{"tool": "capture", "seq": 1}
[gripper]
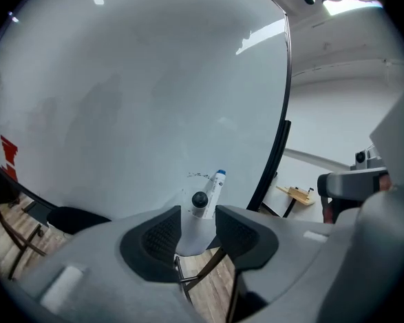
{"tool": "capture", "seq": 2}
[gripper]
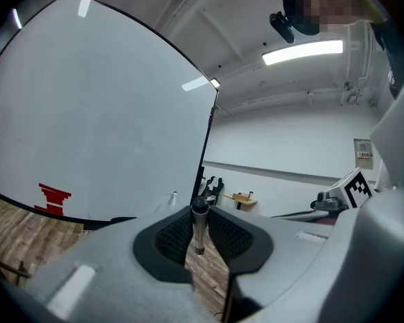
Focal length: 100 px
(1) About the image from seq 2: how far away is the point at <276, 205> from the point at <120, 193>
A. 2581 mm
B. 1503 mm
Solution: A
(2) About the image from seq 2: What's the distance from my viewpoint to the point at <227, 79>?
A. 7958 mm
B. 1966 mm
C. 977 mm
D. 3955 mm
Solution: B
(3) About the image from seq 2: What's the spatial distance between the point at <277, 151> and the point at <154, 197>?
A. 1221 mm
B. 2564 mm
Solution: B
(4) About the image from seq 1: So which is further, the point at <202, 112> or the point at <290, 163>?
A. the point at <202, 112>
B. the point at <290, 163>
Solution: B
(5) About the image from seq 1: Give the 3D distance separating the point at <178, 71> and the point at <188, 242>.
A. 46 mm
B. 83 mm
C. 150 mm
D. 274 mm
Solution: D
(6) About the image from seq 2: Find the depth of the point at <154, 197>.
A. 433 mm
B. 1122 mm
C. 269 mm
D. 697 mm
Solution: A
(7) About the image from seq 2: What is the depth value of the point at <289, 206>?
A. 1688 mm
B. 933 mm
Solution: A
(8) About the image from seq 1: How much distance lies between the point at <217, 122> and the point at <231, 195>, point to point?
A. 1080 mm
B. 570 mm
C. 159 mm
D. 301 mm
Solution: C
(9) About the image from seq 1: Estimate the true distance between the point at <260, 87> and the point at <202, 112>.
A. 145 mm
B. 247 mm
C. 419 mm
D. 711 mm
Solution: A
